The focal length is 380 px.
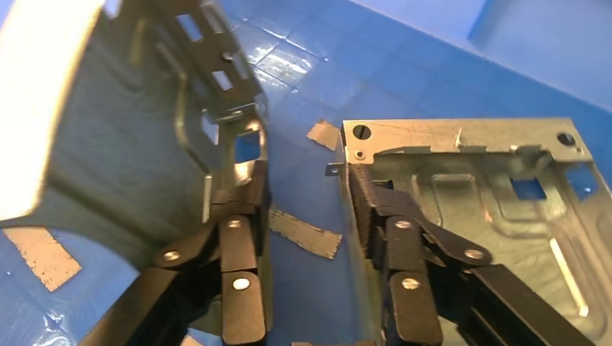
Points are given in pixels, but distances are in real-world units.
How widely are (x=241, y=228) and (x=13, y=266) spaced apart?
14.1 centimetres

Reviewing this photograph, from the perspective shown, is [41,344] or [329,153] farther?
[329,153]

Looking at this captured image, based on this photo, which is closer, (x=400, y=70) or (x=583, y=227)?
(x=583, y=227)

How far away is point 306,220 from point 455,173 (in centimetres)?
7.9

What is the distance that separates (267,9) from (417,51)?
0.382ft

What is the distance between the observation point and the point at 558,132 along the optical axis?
0.193 meters

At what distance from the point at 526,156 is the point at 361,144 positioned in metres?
0.085

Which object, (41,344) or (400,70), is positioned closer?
(41,344)

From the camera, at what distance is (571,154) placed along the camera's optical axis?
0.188 meters

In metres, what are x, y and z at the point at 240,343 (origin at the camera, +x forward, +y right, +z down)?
(0.078, -0.014, 0.035)

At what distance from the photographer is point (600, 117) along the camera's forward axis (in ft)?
0.797

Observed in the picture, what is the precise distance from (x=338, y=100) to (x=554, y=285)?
14.9cm

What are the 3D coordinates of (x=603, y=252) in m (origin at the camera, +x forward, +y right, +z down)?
(0.173, 0.132, 0.035)

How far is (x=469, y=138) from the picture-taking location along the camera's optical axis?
19.1cm

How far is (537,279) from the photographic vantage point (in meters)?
0.166

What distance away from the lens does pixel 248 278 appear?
0.308ft

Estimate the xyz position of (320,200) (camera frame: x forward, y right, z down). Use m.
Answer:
(0.208, 0.007, 0.015)

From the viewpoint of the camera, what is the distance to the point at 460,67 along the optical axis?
261mm

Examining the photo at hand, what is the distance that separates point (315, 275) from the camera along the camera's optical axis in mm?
187

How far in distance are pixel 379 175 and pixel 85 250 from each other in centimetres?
15.0

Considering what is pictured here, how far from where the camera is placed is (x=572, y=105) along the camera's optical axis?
0.247 metres
